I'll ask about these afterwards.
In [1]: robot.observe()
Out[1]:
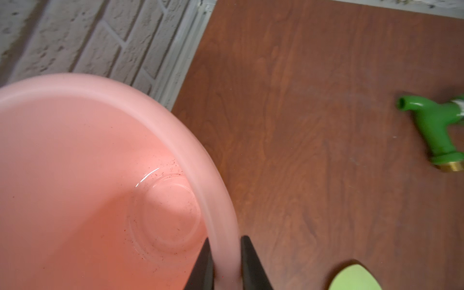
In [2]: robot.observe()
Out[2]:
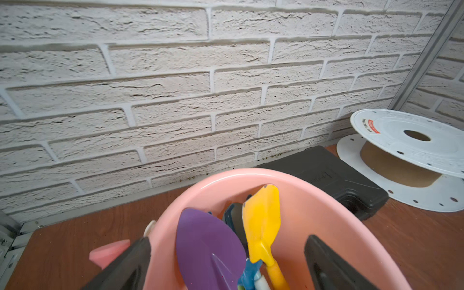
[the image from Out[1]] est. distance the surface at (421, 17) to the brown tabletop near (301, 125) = 0.265 m
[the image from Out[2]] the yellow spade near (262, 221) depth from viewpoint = 0.189 m
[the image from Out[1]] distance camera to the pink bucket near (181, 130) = 0.075 m
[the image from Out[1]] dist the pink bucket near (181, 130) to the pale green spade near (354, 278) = 0.289 m
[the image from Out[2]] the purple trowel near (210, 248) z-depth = 0.166 m
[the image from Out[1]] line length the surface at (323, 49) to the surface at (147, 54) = 0.319 m
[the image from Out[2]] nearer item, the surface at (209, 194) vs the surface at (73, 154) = the surface at (209, 194)
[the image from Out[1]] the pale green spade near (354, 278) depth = 0.215 m
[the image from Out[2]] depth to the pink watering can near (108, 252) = 0.205 m
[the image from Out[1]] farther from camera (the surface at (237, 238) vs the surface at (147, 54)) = the surface at (147, 54)
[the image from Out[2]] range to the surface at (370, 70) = 0.492 m
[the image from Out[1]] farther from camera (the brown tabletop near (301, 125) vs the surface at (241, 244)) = the brown tabletop near (301, 125)
